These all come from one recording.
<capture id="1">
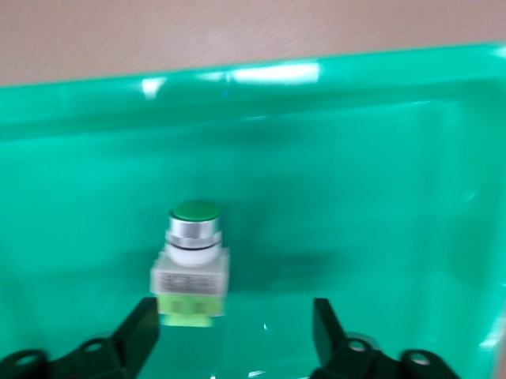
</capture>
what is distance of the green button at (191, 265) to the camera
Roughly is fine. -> Roughly 0.16 m.
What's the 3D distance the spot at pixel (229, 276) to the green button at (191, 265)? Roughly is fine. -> Roughly 0.04 m.
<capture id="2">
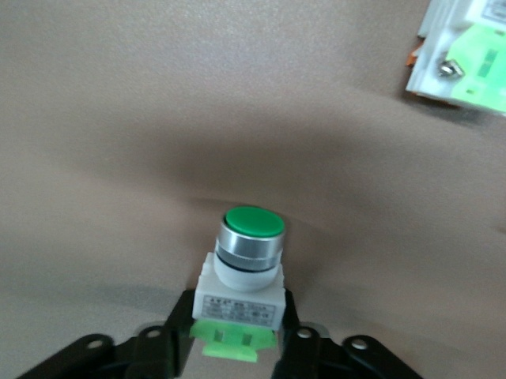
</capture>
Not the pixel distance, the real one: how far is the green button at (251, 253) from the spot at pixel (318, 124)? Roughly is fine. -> Roughly 0.06 m.
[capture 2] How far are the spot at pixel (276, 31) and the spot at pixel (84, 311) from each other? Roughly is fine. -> Roughly 0.16 m.
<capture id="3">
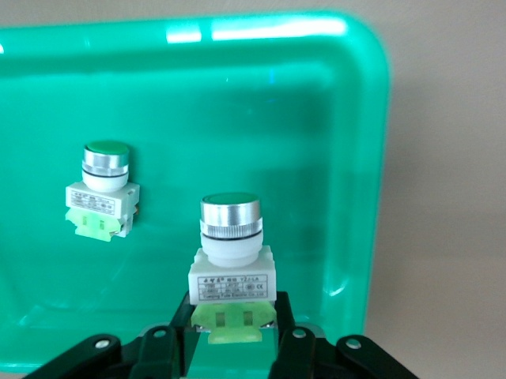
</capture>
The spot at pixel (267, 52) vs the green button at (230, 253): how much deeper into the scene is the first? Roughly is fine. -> Roughly 0.04 m.
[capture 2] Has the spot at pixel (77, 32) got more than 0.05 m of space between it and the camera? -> Yes.
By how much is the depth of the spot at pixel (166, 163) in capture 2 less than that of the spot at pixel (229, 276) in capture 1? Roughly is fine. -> 0.06 m.
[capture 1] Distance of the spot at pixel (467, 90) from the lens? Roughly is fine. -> Roughly 0.15 m.
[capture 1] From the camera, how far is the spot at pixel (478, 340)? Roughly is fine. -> Roughly 0.19 m.
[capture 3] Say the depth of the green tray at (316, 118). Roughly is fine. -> Roughly 0.19 m.
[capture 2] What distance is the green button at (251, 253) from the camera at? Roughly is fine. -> Roughly 0.12 m.
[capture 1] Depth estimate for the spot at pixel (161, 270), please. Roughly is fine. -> Roughly 0.16 m.
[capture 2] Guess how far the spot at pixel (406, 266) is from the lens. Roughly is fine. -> Roughly 0.15 m.
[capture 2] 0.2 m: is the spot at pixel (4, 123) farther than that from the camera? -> No.
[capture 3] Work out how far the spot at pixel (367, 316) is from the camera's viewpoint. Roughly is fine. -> Roughly 0.25 m.
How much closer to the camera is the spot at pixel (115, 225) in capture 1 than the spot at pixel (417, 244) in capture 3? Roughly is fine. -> 0.05 m.
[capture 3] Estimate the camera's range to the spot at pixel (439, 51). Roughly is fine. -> Roughly 0.18 m.
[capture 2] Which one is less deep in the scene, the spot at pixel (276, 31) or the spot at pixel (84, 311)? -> The spot at pixel (276, 31).
